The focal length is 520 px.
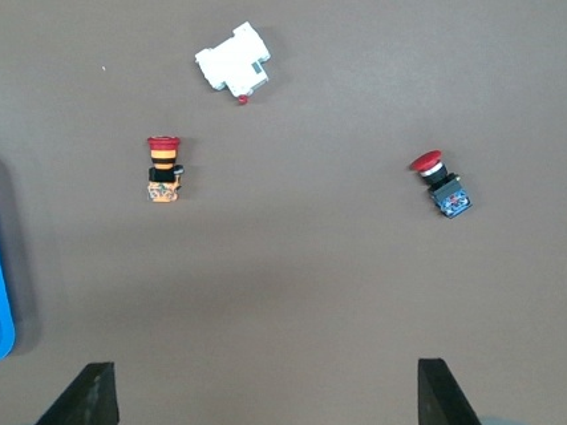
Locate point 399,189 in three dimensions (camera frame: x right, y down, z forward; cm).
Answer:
(14.3, -2.9, 63.0)

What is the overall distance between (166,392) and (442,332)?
36.6 centimetres

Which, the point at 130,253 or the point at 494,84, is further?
the point at 130,253

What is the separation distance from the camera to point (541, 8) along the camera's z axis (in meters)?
0.59

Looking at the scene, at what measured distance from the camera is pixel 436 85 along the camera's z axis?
1.997 ft

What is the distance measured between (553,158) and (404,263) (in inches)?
8.78

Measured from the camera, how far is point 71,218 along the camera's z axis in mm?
660

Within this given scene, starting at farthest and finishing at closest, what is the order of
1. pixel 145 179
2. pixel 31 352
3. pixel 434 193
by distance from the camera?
pixel 31 352
pixel 145 179
pixel 434 193

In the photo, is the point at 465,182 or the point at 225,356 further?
the point at 225,356

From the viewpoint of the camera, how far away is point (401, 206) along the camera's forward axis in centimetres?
63.3

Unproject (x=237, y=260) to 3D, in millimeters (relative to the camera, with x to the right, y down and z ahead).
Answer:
(-58, 60, 656)

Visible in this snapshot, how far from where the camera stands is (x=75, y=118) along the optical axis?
0.64 meters

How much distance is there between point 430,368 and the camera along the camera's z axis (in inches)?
5.58

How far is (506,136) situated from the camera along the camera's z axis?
0.61 m

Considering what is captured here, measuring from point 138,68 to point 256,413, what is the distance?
1.528 feet

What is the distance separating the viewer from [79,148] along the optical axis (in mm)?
645

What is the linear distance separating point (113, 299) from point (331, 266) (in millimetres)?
282

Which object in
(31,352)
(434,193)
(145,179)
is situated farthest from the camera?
(31,352)

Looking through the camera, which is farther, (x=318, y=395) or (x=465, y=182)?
(x=318, y=395)

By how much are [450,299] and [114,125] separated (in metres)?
0.47

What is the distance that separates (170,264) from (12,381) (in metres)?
0.27

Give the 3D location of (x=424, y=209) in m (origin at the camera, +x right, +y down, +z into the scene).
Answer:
(0.175, -0.005, 0.632)

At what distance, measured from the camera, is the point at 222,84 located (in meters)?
0.59
